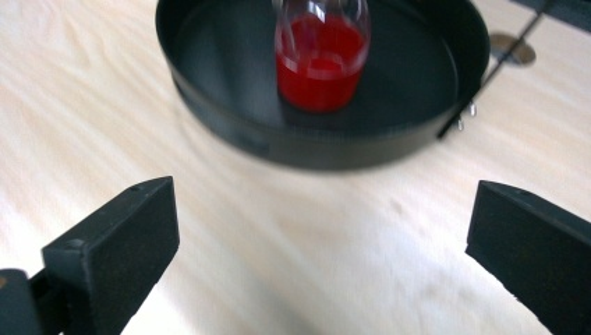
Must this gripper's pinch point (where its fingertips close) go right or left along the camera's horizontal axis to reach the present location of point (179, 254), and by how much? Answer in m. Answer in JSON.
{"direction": "left", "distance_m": 0.074}

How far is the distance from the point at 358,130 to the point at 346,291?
0.369 ft

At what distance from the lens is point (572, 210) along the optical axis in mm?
202

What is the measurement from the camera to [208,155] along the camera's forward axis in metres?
0.206

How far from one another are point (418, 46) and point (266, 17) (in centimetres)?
14.5

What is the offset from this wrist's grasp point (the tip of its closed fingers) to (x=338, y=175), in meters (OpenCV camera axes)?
(0.020, -0.001, 0.092)

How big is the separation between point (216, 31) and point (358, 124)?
0.508ft

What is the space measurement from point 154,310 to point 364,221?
0.418 ft

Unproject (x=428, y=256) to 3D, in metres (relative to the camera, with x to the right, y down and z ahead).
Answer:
(0.080, 0.053, 0.180)

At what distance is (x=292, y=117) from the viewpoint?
0.741 feet

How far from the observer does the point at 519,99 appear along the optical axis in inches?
9.98

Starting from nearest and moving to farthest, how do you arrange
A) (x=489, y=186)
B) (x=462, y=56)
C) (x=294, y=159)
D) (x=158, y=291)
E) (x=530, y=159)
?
(x=489, y=186)
(x=158, y=291)
(x=294, y=159)
(x=530, y=159)
(x=462, y=56)

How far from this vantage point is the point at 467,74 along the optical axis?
0.787 ft

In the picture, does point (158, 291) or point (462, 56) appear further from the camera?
point (462, 56)

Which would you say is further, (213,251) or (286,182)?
(286,182)

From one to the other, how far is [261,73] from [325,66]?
0.063m

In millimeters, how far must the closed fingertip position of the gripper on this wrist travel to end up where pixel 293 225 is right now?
78

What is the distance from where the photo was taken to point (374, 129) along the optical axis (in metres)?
0.225

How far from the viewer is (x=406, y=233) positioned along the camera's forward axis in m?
0.186

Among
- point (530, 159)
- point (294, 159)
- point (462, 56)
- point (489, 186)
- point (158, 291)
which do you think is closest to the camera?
point (489, 186)

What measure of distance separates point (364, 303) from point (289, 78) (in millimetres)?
152

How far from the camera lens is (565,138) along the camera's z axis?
0.767ft

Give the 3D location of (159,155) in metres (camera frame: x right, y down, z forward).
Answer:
(-0.091, -0.008, 0.204)

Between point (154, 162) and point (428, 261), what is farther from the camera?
point (154, 162)

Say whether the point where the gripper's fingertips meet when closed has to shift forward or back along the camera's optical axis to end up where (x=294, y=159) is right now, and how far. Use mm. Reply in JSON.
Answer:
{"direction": "forward", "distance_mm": 81}

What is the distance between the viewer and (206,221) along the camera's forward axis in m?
0.183

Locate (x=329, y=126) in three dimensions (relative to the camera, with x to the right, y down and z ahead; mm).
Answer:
(26, -30, 224)
